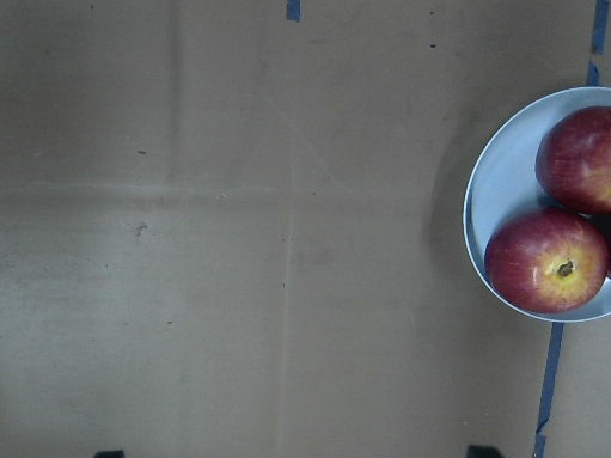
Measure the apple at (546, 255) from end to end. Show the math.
Actual size ≈ 7.6 cm
Edge pixels: (546, 208), (546, 312)
Size in the image = 312 - 208 = 104 px
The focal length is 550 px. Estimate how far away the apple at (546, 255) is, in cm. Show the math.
Distance = focal length × actual size / size in the image = 550 × 7.6 / 104 = 40.2 cm
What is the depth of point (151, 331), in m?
0.469
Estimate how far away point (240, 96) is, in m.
0.433
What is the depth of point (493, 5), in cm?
42.1
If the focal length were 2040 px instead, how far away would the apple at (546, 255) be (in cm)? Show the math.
Distance = focal length × actual size / size in the image = 2040 × 7.6 / 104 = 149.1 cm
